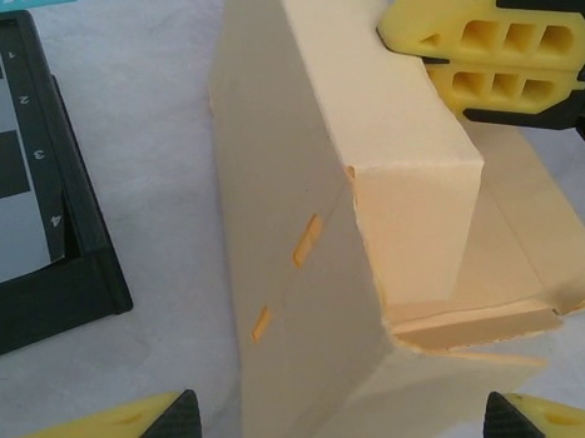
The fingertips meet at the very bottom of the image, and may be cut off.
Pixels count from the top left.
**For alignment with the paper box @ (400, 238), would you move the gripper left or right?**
right

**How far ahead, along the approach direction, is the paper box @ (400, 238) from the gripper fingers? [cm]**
roughly 5.0 cm

